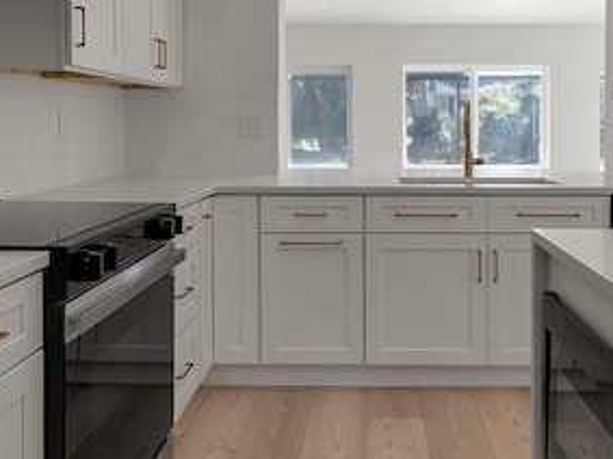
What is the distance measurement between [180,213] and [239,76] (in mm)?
1159

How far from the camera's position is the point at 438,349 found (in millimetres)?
3264

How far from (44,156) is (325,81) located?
6.07 meters

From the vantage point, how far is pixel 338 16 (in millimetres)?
7727

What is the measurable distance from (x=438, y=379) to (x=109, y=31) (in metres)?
2.00

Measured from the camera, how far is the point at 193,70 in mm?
3686

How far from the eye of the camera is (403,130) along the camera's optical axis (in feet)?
28.3

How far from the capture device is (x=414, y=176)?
385cm

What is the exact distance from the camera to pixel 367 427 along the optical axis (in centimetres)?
294

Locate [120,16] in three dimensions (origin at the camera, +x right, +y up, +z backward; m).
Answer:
(-0.69, 0.80, -2.77)

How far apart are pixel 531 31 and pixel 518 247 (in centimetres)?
595

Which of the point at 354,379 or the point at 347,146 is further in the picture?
the point at 347,146

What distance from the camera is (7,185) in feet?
8.67

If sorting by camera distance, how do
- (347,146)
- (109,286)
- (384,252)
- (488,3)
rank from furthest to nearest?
1. (347,146)
2. (488,3)
3. (384,252)
4. (109,286)

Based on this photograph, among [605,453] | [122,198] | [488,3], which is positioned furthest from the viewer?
[488,3]

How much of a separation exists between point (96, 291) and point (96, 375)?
20 cm

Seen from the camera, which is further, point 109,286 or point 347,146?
point 347,146

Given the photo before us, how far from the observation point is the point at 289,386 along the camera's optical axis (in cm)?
341

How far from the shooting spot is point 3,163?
2.61 m

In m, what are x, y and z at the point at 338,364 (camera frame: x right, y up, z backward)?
(0.15, -0.58, -3.33)

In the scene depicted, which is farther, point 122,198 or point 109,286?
point 122,198

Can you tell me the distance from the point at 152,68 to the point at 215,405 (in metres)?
1.44

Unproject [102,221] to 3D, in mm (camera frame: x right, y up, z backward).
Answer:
(-510, 25, -1933)
